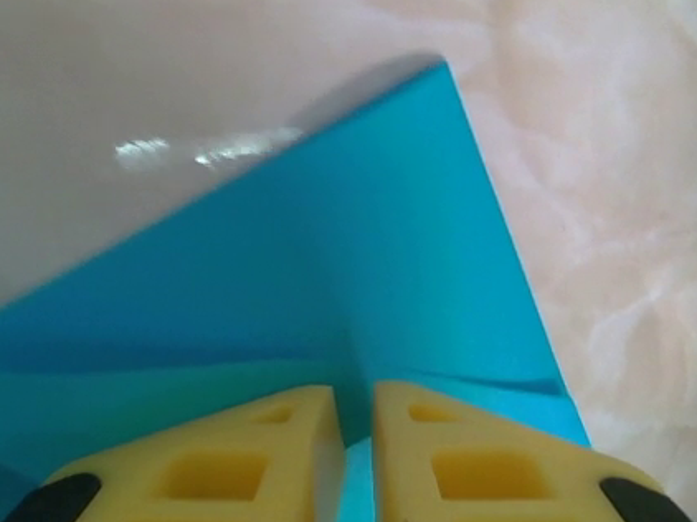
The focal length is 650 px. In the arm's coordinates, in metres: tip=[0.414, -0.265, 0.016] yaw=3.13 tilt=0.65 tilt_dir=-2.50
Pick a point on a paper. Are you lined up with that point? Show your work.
Paper: pixel (370, 250)
Where the gripper would land, going straight down: (344, 406)
Error right in the picture ≈ 0.003 m
Error up in the picture ≈ 0.023 m
Picture right, in the arm's axes = (cos(yaw), sin(yaw)) = (cos(3.13), sin(3.13)) = (-1.000, 0.012)
Picture up, in the arm's axes = (-sin(yaw), cos(yaw)) = (-0.012, -1.000)
Move = error right × picture right + error up × picture up = 0.003 × (-1.000, 0.012) + 0.023 × (-0.012, -1.000) = (-0.003, -0.023) m
New position = tip + move = (0.414, -0.265) + (-0.003, -0.023) = (0.411, -0.288) m
Length of the move = √((-0.003)² + (-0.023)²) = 0.023 m
Lined up (within 0.02 m)? 0.023 ≥ 0.02, so no
